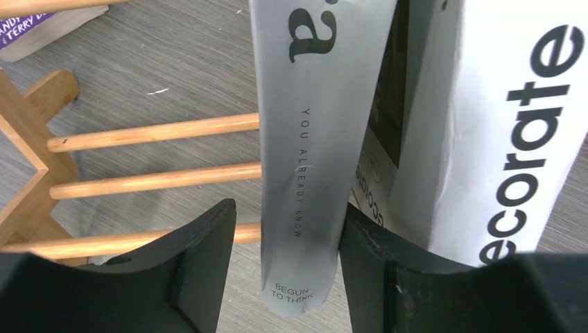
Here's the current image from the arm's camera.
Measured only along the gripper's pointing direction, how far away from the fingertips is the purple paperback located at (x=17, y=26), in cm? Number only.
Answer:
23.9
